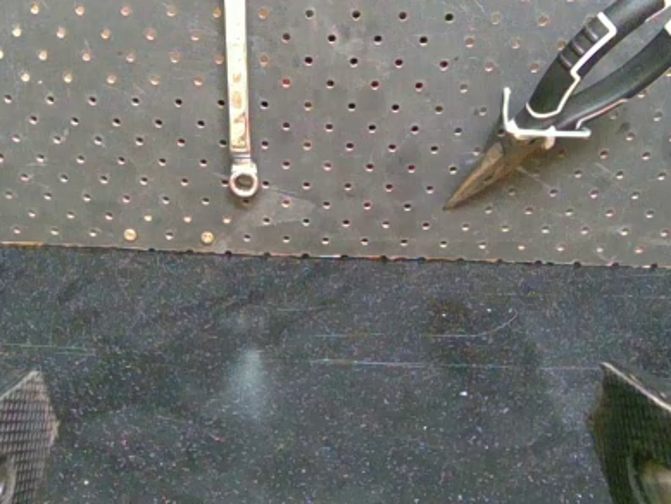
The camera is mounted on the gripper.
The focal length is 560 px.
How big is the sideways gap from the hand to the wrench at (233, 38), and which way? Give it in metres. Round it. 0.06 m to the left
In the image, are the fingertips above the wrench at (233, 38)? no
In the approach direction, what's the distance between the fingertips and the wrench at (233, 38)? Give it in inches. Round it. about 10 in
